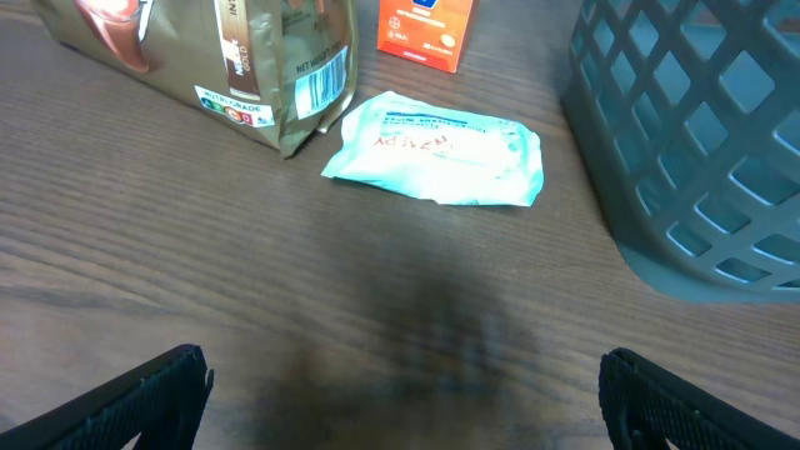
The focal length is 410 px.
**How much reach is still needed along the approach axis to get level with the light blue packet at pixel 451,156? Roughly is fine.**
around 16 centimetres

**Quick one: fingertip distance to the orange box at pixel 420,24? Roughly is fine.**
around 28 centimetres

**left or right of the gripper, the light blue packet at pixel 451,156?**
right

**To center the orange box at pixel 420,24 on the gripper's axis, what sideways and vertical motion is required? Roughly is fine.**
right by 1 centimetre / up by 7 centimetres

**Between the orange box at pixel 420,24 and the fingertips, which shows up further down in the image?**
the fingertips

